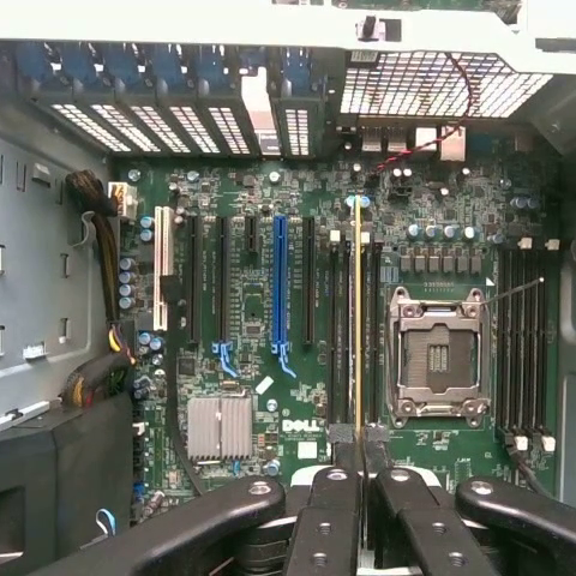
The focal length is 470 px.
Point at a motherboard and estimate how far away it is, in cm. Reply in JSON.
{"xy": [441, 281], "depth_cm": 34.7}
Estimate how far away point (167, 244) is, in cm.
32.5
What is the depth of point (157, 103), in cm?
24.1
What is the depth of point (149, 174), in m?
0.338
